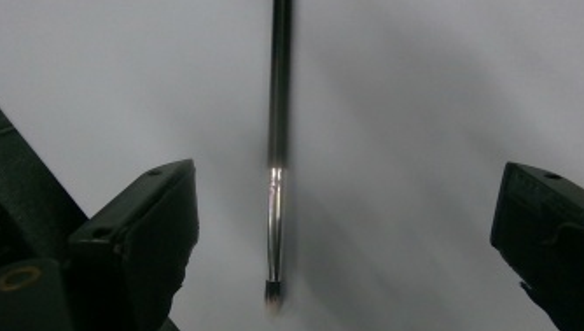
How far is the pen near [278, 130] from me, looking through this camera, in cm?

14.4

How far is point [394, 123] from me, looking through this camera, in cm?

14.3

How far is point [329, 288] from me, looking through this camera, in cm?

14.2

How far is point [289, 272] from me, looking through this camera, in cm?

14.3

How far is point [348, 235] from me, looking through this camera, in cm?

14.2

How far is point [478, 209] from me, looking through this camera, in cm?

13.9

